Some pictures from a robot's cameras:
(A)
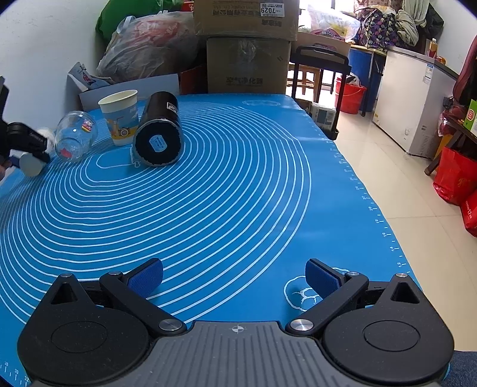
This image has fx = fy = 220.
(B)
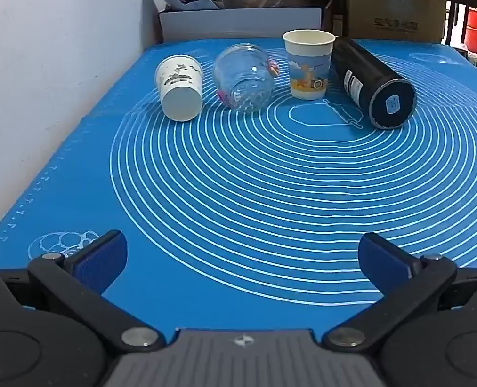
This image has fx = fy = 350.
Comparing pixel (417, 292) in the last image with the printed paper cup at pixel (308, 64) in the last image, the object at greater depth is the printed paper cup at pixel (308, 64) in the last image.
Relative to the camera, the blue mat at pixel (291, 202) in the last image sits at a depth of 0.31 metres.
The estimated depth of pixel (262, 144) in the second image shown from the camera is 0.39 metres.
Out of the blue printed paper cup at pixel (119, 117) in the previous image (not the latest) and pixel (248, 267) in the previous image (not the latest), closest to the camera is pixel (248, 267) in the previous image (not the latest).
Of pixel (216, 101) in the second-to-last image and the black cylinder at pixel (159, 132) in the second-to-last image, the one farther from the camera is pixel (216, 101) in the second-to-last image.
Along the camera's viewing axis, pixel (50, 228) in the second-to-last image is 0.20 metres out.
